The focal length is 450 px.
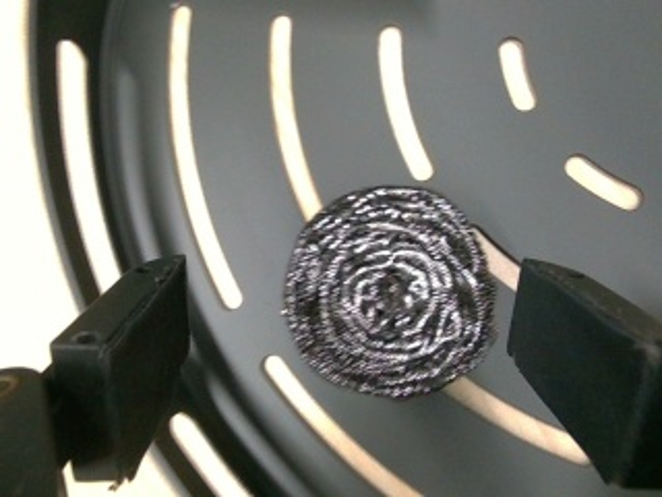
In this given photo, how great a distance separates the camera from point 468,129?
0.514ft

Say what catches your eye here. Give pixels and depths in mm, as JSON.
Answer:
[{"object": "curved tray", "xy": [644, 94], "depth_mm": 151}, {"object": "steel-wool scourer", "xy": [392, 288], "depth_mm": 118}]

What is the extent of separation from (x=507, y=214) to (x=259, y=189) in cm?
8.6

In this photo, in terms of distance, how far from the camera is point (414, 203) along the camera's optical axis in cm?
12.1

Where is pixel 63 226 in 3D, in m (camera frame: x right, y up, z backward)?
(-0.105, 0.008, -0.170)

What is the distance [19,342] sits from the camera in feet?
0.556

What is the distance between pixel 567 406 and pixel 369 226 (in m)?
0.061

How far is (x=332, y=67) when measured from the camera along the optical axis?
0.533 feet

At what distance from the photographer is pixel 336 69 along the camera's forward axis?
16.2 cm

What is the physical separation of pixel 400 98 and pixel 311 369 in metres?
0.100

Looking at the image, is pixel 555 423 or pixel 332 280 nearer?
pixel 332 280

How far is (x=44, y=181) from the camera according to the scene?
0.171 meters

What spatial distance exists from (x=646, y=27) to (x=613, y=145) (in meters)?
0.040

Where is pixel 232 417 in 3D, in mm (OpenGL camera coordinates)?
(-35, -60, -159)

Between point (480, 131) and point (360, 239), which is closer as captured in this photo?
point (360, 239)

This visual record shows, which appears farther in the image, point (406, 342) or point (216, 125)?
point (216, 125)

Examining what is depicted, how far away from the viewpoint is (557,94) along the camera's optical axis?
0.154m

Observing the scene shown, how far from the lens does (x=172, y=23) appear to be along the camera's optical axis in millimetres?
168
